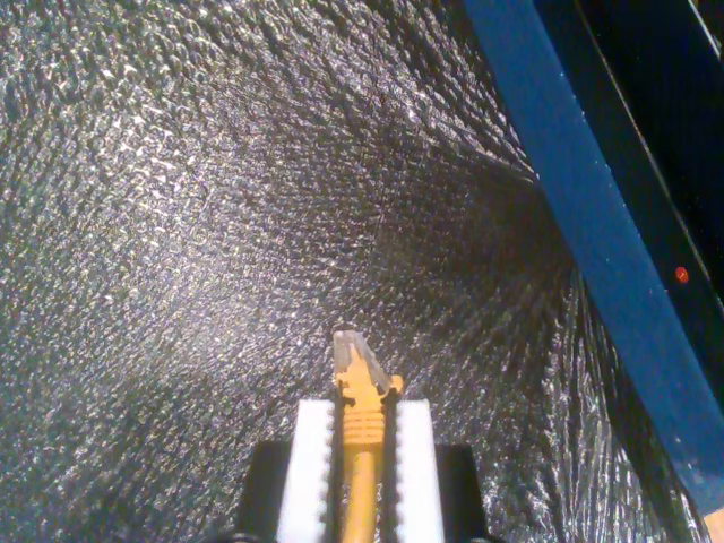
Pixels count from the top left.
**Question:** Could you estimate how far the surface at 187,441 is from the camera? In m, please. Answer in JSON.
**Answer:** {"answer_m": 0.360}

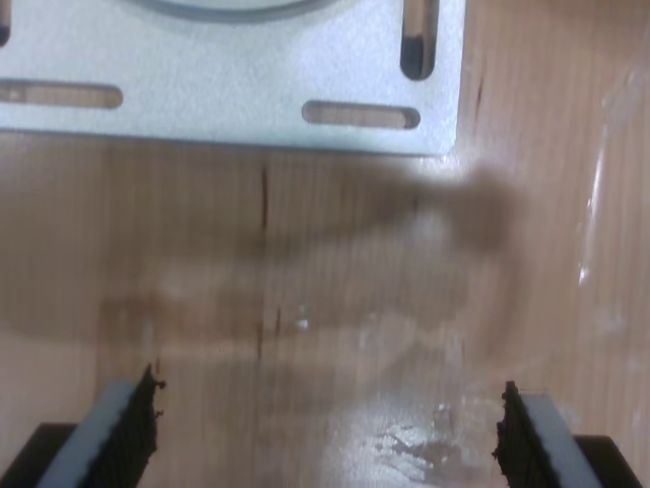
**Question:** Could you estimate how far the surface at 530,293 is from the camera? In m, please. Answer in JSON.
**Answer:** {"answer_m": 0.175}

